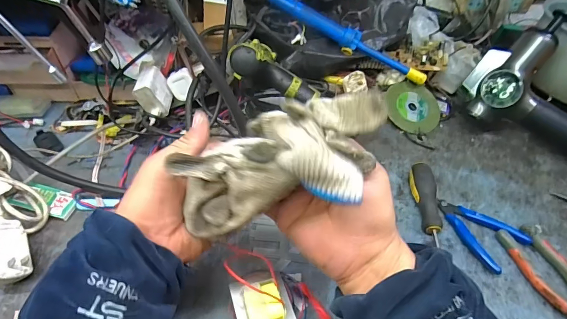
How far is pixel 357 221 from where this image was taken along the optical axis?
0.282 meters

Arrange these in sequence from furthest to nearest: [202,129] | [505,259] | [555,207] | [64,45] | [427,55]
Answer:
1. [427,55]
2. [64,45]
3. [555,207]
4. [505,259]
5. [202,129]

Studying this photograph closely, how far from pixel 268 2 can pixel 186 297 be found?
0.480 metres

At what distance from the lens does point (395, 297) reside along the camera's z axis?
26.1 centimetres

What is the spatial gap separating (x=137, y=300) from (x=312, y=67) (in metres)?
0.458

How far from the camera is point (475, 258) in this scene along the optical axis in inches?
17.51

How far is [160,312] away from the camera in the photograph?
0.292m

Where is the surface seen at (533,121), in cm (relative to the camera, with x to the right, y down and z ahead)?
(40.9, -6.2, 57.4)

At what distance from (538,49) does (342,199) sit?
1.684 feet

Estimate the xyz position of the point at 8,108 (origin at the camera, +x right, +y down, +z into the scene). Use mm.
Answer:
(-449, -83, 573)

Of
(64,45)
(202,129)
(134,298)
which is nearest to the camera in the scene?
(134,298)

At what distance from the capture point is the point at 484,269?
436mm

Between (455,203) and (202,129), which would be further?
(455,203)

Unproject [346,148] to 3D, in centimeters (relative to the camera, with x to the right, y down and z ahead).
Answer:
(4.6, -0.8, 25.6)

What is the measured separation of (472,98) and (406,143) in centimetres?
13.5

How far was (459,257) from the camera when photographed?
1.466 feet

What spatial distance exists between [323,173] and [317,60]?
0.401m

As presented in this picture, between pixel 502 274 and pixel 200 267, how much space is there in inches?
14.58

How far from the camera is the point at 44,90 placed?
61.2 centimetres

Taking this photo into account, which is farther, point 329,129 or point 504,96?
point 504,96

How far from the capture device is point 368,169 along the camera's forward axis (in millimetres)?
279

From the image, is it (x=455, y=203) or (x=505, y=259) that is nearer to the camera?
(x=505, y=259)

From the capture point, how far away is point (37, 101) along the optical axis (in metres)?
0.598
